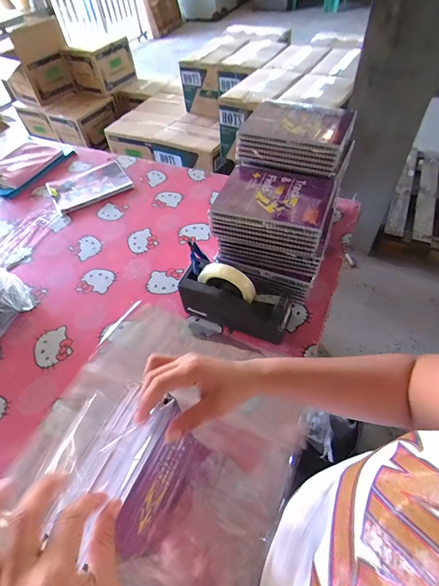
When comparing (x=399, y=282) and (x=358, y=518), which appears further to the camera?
(x=399, y=282)

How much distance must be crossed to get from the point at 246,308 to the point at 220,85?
1781 millimetres

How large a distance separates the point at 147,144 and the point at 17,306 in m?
1.651

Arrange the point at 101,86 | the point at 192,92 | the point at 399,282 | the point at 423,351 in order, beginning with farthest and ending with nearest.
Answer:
the point at 101,86 → the point at 192,92 → the point at 399,282 → the point at 423,351

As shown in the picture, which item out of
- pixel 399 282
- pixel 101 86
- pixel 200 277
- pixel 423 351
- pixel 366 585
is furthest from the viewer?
pixel 101 86

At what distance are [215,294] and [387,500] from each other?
0.382 m

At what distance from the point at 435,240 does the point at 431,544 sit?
1.841 meters

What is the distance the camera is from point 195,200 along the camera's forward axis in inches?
33.89

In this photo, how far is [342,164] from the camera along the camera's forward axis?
0.745m

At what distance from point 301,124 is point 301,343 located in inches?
16.56

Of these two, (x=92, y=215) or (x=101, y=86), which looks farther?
(x=101, y=86)

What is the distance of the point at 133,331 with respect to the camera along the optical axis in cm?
63.4

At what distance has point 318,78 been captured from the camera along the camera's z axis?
1.499m

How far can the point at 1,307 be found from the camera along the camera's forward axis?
2.089 feet

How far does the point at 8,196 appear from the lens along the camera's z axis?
3.089 feet

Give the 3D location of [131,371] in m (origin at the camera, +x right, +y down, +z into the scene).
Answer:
(-0.166, 0.148, 0.599)

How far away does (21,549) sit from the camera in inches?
7.42

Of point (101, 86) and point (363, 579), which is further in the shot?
point (101, 86)

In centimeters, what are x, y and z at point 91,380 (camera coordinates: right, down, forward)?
(-23.1, 15.9, 57.5)

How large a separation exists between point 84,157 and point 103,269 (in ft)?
1.733

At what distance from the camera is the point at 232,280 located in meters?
0.533

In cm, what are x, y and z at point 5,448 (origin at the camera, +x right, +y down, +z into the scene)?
(-34.6, 25.1, 51.6)

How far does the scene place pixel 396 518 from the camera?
0.209 metres
